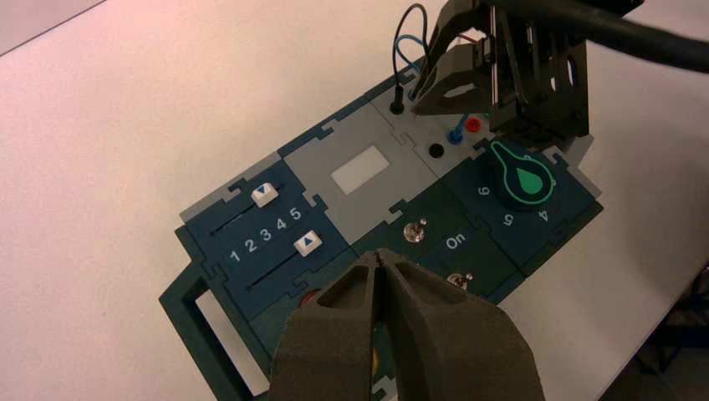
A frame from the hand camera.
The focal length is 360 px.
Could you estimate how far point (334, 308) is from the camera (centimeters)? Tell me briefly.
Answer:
The camera is separated from point (334, 308) by 8.7 cm.
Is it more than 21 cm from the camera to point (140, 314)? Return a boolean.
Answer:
True
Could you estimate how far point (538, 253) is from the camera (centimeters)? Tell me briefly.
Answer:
The distance between the lens and point (538, 253) is 30.1 cm.
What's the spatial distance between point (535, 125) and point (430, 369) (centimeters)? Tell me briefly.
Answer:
Between point (535, 125) and point (430, 369), the distance is 13.8 cm.
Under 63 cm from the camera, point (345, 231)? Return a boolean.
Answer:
True
